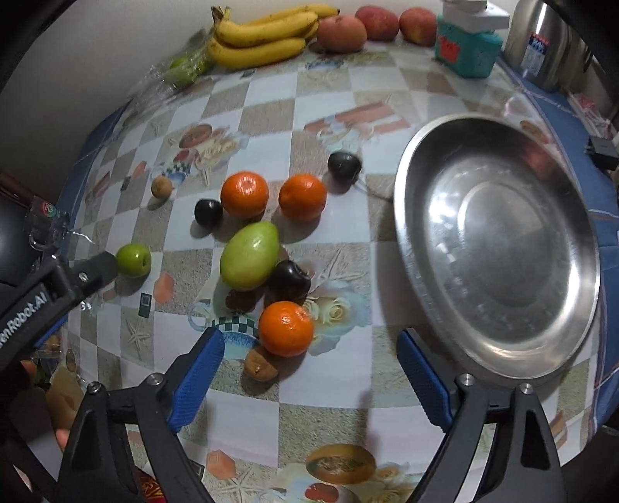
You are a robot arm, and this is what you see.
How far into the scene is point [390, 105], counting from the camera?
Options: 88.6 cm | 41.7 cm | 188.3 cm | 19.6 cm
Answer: 19.6 cm
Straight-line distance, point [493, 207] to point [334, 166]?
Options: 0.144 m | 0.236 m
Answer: 0.144 m
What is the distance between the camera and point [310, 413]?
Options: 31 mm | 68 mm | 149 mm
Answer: 149 mm
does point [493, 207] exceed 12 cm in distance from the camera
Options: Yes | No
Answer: Yes
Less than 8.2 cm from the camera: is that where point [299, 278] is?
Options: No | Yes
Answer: No
